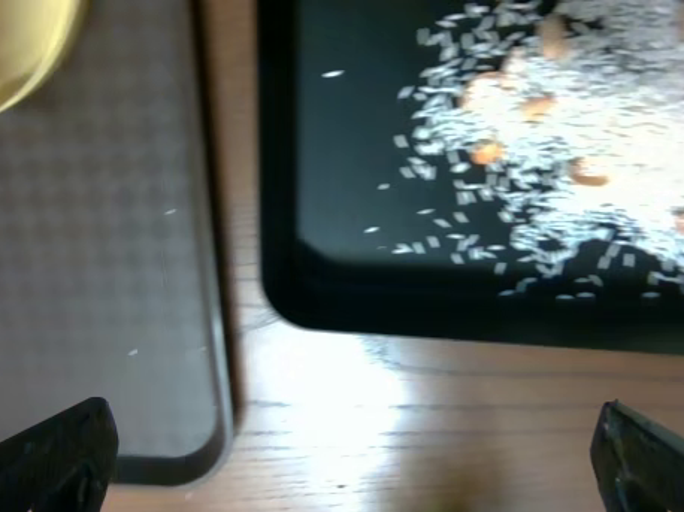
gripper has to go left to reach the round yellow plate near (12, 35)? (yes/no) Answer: Yes.
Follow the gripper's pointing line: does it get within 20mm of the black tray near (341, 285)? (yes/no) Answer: No.
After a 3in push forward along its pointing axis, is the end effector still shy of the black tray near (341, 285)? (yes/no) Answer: Yes.
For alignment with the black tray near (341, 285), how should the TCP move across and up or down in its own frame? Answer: 0.5cm left / 4.8cm down.
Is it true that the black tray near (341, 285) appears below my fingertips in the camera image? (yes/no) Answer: No.
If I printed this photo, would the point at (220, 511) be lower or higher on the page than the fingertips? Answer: Lower.
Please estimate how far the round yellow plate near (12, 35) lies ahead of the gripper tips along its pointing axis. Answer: ~19.4cm.
